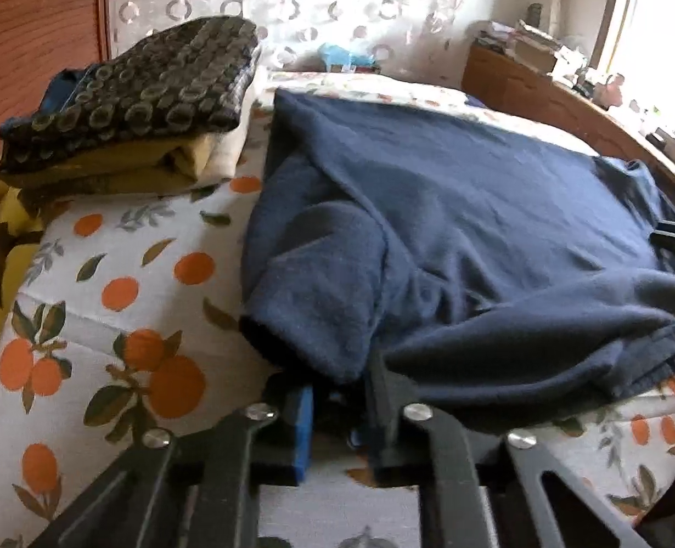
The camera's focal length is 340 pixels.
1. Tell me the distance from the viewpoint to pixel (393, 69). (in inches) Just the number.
68.3
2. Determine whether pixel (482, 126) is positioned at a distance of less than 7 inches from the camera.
no
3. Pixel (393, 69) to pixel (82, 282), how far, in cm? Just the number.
206.5
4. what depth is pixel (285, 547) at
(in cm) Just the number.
7.8
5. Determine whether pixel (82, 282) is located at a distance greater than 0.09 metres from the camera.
yes
